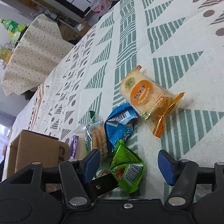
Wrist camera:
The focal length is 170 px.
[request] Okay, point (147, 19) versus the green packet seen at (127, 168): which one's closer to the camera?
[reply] the green packet seen at (127, 168)
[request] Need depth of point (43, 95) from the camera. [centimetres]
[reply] 73.9 cm
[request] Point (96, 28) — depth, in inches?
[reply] 20.4 in
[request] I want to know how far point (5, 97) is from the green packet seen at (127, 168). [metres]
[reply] 1.887 m
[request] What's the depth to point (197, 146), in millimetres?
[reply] 127 mm
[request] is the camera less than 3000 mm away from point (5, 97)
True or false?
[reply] true
